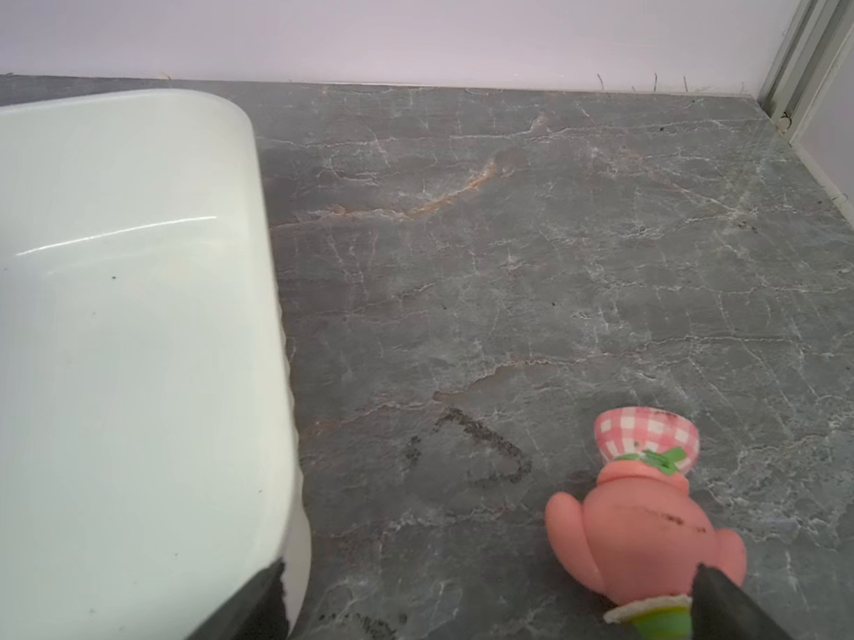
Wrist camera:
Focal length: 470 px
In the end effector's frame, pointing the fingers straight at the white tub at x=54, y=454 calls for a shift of 16 cm to the left and 3 cm down.
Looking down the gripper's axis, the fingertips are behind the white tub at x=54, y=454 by 8 cm.
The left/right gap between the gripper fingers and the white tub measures 16 cm to the left.
